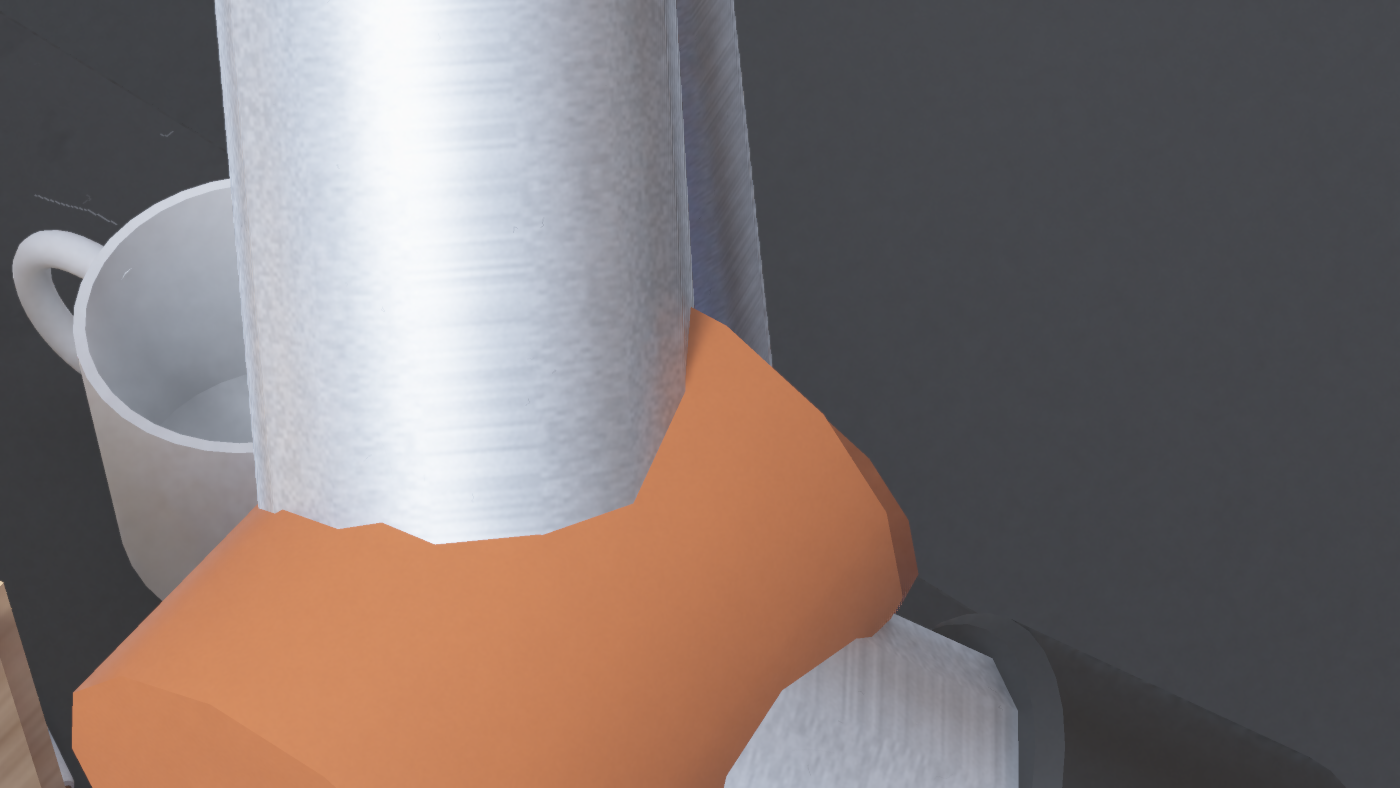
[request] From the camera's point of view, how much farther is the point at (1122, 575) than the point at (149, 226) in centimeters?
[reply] about 81.8 centimeters
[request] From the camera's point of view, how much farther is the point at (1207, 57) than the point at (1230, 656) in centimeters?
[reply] about 27.4 centimeters
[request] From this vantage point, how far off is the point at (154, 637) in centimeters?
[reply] about 37.9 centimeters
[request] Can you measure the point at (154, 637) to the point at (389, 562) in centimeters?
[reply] about 3.3 centimeters
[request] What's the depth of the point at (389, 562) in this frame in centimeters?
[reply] about 37.6 centimeters
